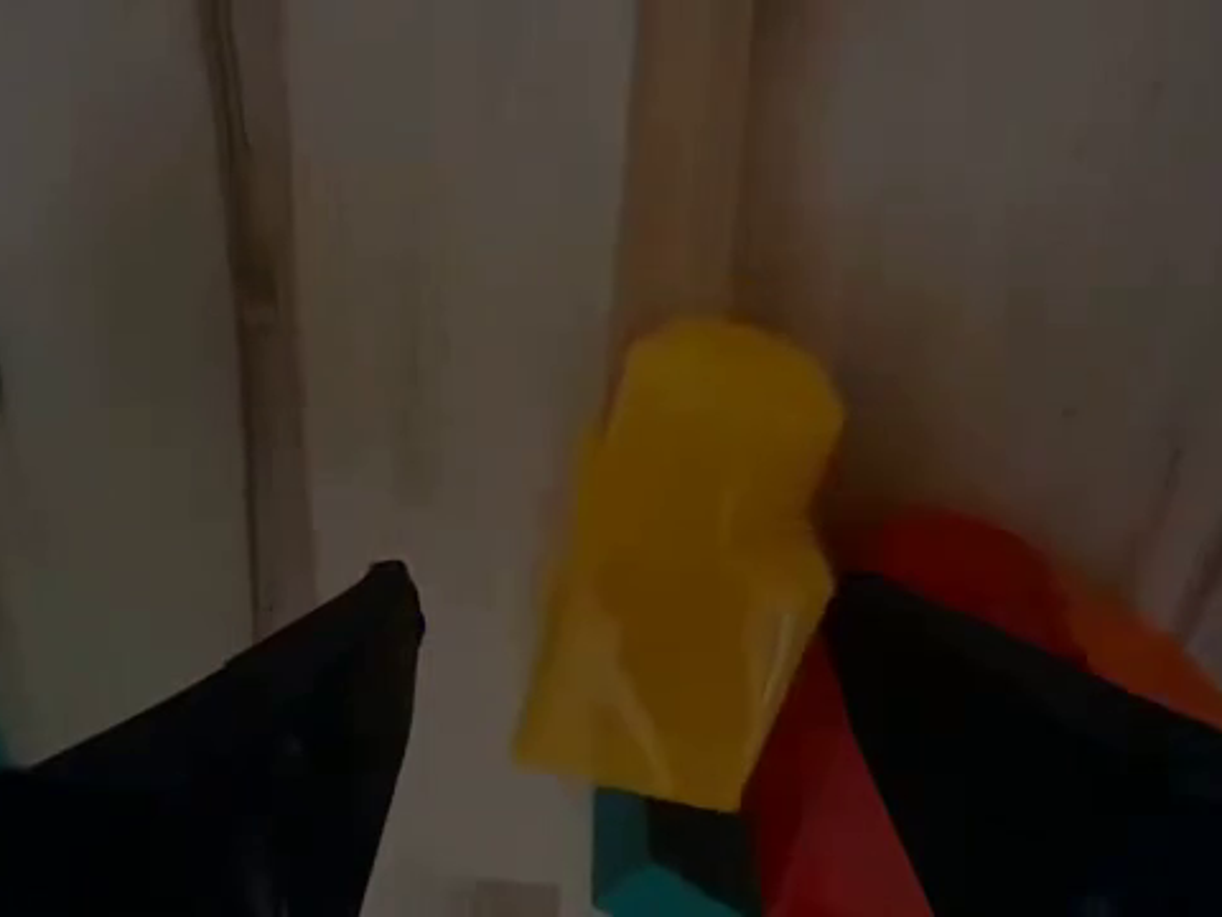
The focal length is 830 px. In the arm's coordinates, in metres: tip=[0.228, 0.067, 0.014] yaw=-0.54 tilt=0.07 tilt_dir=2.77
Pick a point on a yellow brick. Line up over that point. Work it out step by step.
Yellow brick: at (681, 546)
Going straight down, the gripper lands at: (639, 609)
Error right in the picture ~ 0.004 m
Error up in the picture ~ 0.013 m
Picture right, in the arm's axes = (cos(yaw), sin(yaw)) = (cos(-0.54), sin(-0.54)) = (0.858, -0.514)
Picture up, in the arm's axes = (-sin(yaw), cos(yaw)) = (0.514, 0.858)
Move = error right * picture right + error up * picture up = 0.004 * (0.858, -0.514) + 0.013 * (0.514, 0.858) = (0.010, 0.009) m
New position = tip + move = (0.228, 0.067) + (0.010, 0.009) = (0.238, 0.076) m
Distance to move = sqrt(0.010**2 + 0.009**2) = 0.013 m
Lined up already (within 0.02 m)? 0.013 < 0.02, so yes
